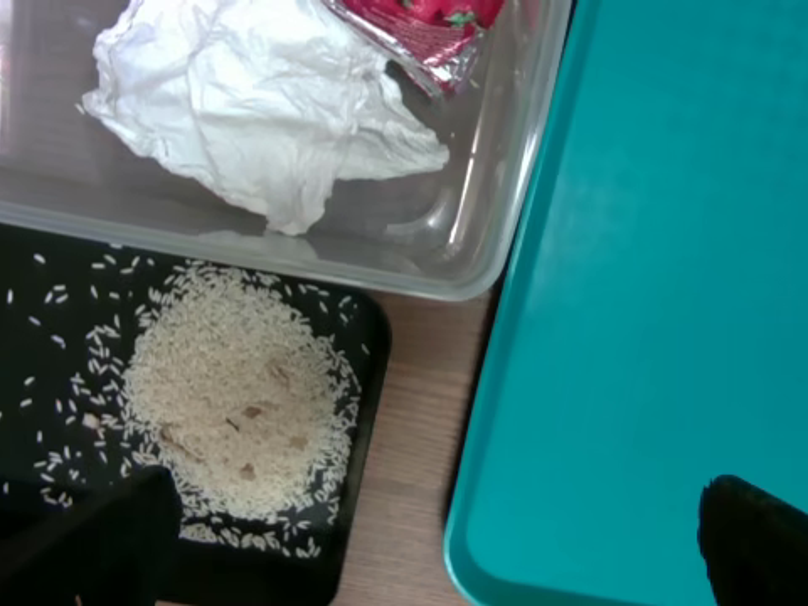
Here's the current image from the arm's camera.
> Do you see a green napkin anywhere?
no
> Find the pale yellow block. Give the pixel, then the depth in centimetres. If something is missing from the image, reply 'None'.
None
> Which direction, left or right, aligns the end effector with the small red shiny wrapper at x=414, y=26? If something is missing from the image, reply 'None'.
left
